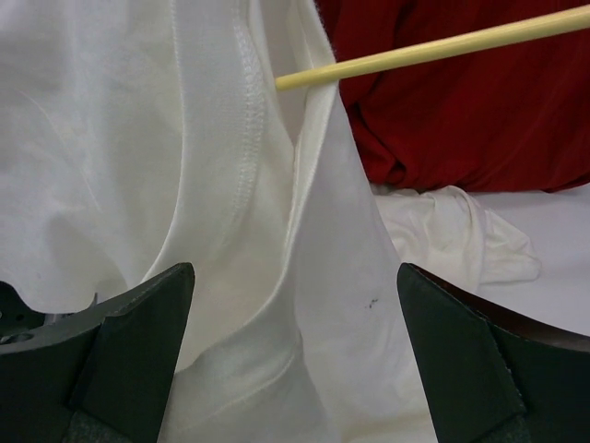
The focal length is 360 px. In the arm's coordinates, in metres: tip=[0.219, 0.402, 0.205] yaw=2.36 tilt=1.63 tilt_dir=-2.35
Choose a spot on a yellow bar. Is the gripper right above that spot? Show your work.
Yellow bar: at (574, 18)
Spot straight below the gripper: (270, 412)
Gap right in the picture: about 0.056 m
Gap up in the picture: about 0.003 m
Picture right, in the arm's axes = (cos(yaw), sin(yaw)) = (cos(2.36), sin(2.36)) = (-0.710, 0.704)
Picture up, in the arm's axes = (-sin(yaw), cos(yaw)) = (-0.704, -0.710)
Move = gap right * picture right + gap up * picture up = 0.056 * (-0.710, 0.704) + 0.003 * (-0.704, -0.710) = (-0.042, 0.037) m
New position = tip + move = (0.219, 0.402) + (-0.042, 0.037) = (0.177, 0.439) m
Distance to move = sqrt((-0.042)^2 + 0.037^2) = 0.056 m
Lined up (within 0.02 m)? 0.056 >= 0.02, so no
